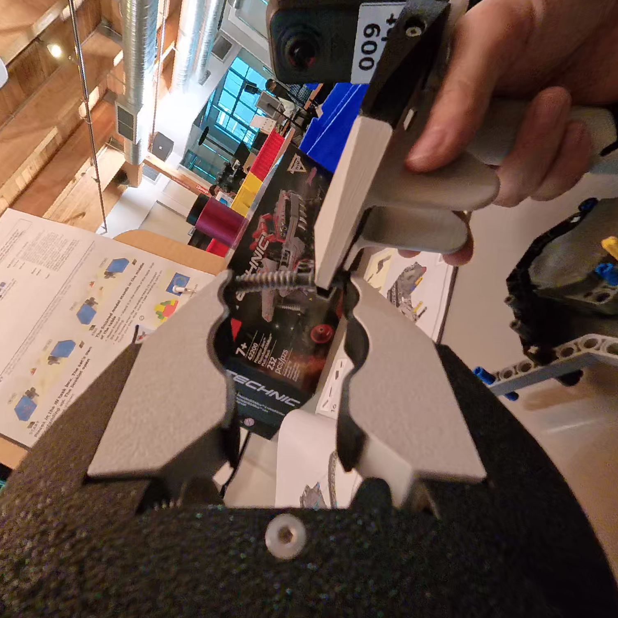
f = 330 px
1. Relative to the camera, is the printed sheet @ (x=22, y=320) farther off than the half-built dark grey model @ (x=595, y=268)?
Yes.
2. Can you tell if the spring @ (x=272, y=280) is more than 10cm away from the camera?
Yes.
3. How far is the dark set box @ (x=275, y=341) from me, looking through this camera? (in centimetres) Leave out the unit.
34.0
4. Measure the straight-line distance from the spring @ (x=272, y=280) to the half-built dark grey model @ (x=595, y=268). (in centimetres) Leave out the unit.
12.7
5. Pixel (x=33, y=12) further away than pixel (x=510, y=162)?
Yes.
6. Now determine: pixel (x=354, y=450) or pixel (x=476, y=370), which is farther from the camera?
pixel (x=476, y=370)
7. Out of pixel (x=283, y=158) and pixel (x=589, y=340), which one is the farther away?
pixel (x=283, y=158)
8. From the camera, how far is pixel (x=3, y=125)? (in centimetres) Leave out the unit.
359.2
